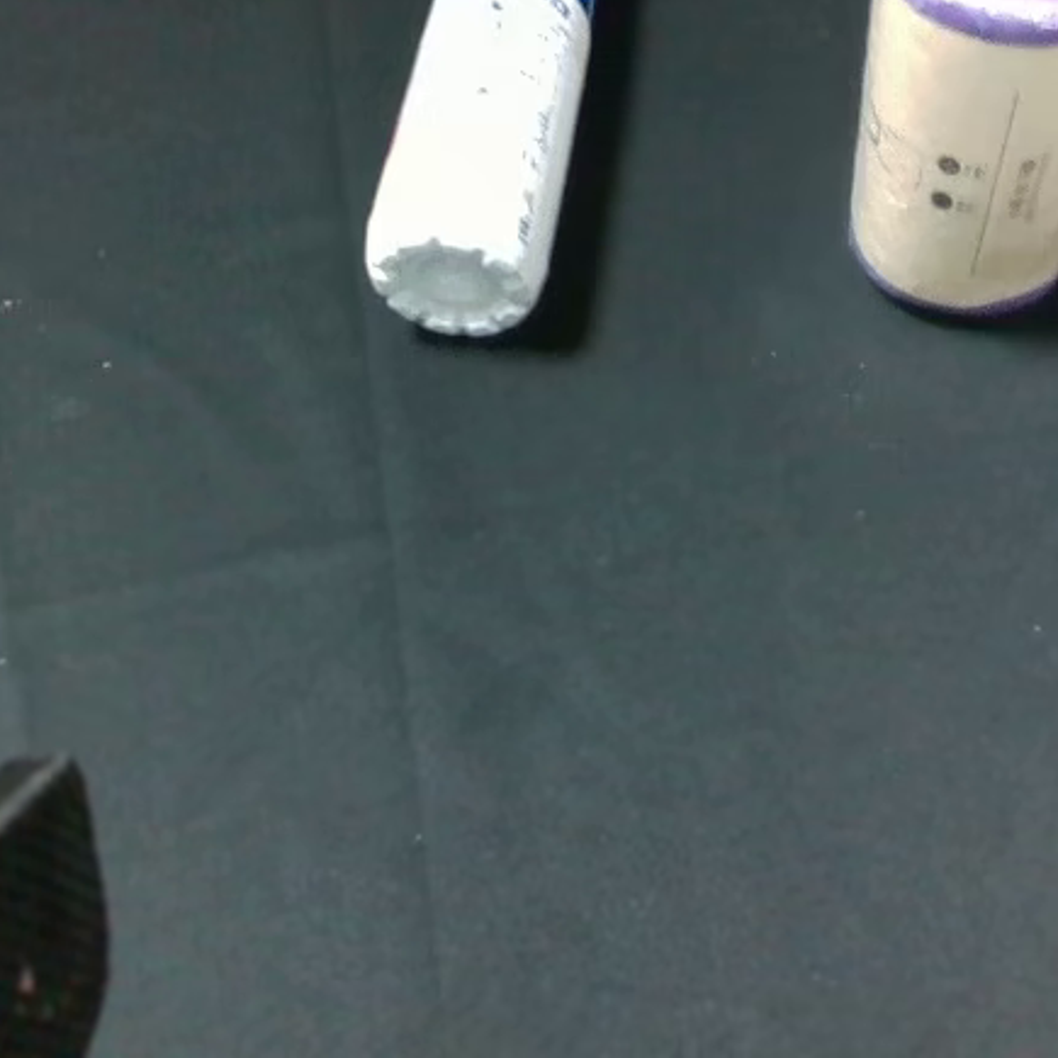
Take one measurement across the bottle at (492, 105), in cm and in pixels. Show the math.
Physical span ~ 5.0 cm
Endpoints: (407, 88), (576, 122)
Apparent span = sqrt((576 - 407)**2 + (122 - 88)**2) = 172 px
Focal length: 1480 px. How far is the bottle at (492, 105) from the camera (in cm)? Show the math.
Depth = focal length * physical span / apparent span = 1480 * 5.0 / 172 = 43.0 cm
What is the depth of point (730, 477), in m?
0.41
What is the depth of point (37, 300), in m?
0.45
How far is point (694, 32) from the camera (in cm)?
49.6
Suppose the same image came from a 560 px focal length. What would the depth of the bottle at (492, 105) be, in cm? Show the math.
Depth = focal length * physical span / apparent span = 560 * 5.0 / 172 = 16.3 cm
